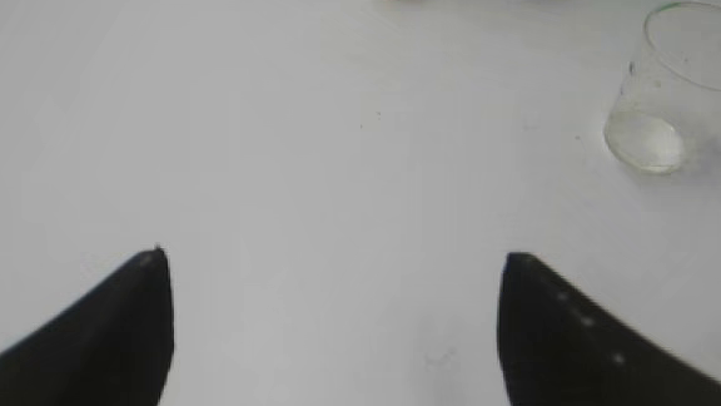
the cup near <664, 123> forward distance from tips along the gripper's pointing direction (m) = 0.23
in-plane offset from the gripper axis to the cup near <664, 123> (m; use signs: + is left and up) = [-0.19, -0.05]
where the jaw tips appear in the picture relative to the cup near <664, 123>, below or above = below
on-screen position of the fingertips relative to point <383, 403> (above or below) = above
